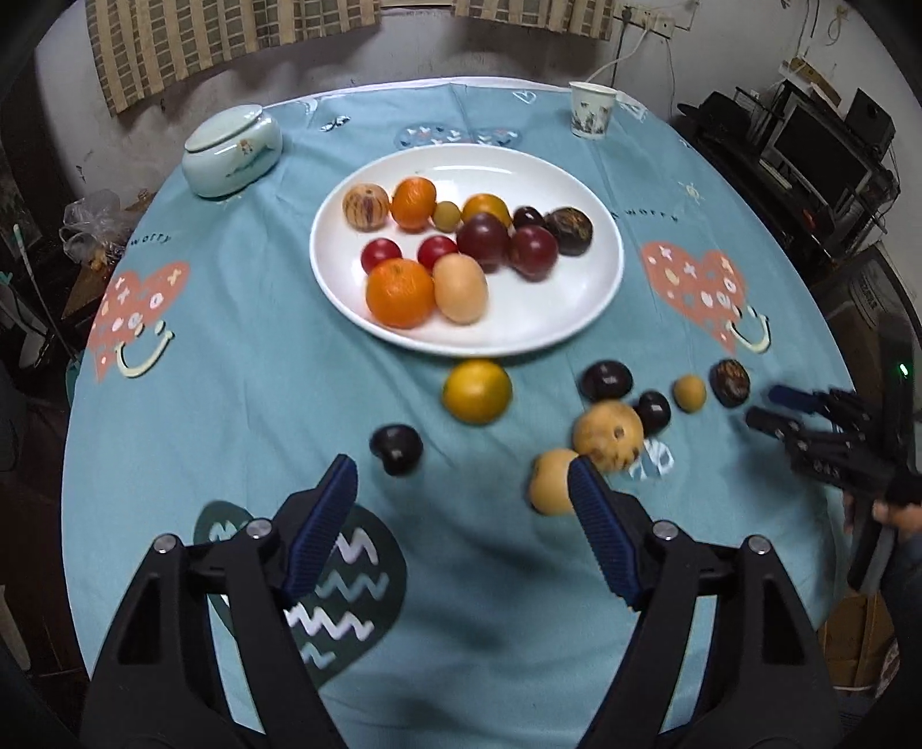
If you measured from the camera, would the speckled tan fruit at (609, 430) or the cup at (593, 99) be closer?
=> the speckled tan fruit
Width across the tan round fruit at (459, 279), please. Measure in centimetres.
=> 3.5 centimeters
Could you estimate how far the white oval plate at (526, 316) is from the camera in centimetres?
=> 25.3 centimeters
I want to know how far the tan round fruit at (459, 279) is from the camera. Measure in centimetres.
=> 22.0 centimeters
